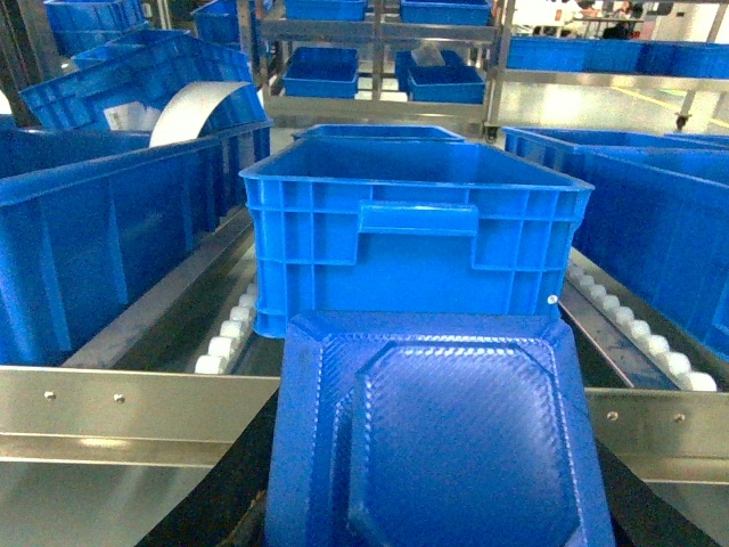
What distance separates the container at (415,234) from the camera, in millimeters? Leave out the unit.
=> 400
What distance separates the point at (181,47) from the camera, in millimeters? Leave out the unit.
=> 779
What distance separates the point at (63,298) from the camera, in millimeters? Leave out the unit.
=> 409
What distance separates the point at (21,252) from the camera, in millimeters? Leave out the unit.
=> 357
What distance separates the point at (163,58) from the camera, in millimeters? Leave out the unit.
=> 773
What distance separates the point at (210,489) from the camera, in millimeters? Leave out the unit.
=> 64
